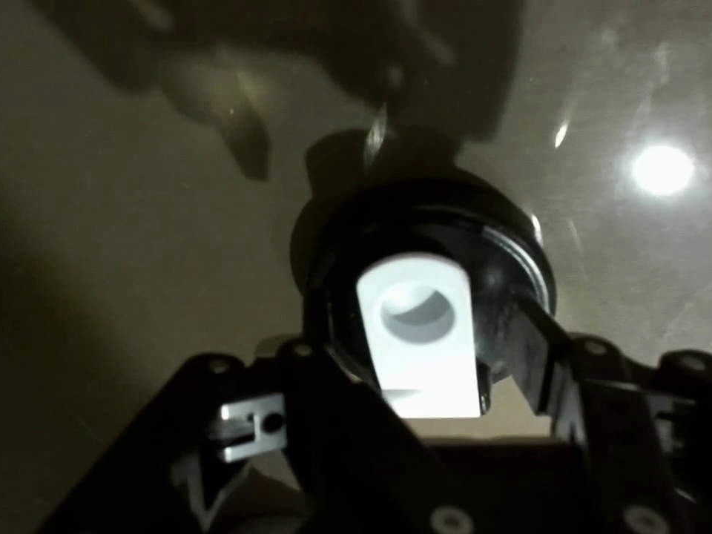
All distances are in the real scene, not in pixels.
<question>Tell me how far it is between the spot at (496,215) and the spot at (179,170). Answer in a sentence.</question>
<answer>The real-world distance between the spot at (496,215) and the spot at (179,170) is approximately 12.3 centimetres.</answer>
<question>the depth at the spot at (158,71)? Answer in a sentence.</question>
<answer>The distance between the camera and the spot at (158,71) comes out to 19.1 centimetres.</answer>
<question>How far is the spot at (678,117) from me, looking through this camera? Answer in a sentence.</question>
<answer>The spot at (678,117) has a depth from the camera of 18.1 centimetres.</answer>
<question>I want to know how far the spot at (534,50) is from the camera. Answer in a sentence.</question>
<answer>The distance between the lens and the spot at (534,50) is 17.4 centimetres.</answer>
<question>How far does the spot at (42,64) lie from the point of view of this shot? Answer in a sentence.</question>
<answer>In this image, the depth of the spot at (42,64) is roughly 19.4 centimetres.</answer>
<question>Tell me how far into the scene the spot at (496,215) sits, measured from the camera. Answer in a sentence.</question>
<answer>Along the camera's viewing axis, the spot at (496,215) is 19.1 centimetres out.</answer>
